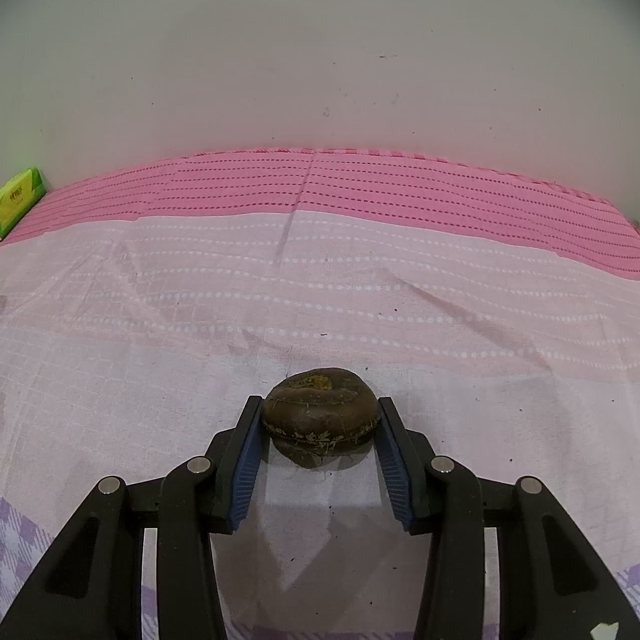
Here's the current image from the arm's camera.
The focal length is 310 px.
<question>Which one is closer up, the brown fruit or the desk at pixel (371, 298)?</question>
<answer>brown fruit</answer>
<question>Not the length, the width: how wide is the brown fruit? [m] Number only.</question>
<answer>0.041</answer>
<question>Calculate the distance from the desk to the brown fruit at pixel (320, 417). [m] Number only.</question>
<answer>0.087</answer>
